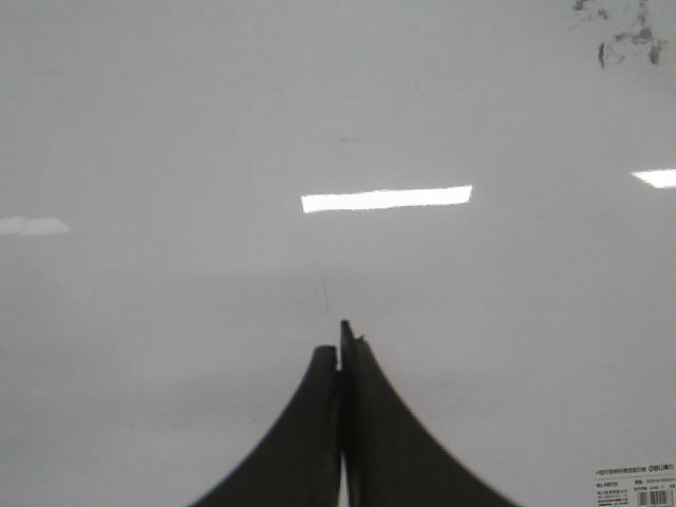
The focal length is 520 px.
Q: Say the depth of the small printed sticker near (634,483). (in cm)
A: About 27.5 cm
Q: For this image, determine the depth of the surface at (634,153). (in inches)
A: About 12.1 in
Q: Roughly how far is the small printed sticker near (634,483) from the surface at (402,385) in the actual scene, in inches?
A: About 5.1 in
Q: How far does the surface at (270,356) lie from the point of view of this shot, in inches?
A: About 11.7 in
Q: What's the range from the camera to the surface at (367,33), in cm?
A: About 32.2 cm
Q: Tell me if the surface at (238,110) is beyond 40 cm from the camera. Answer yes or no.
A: No
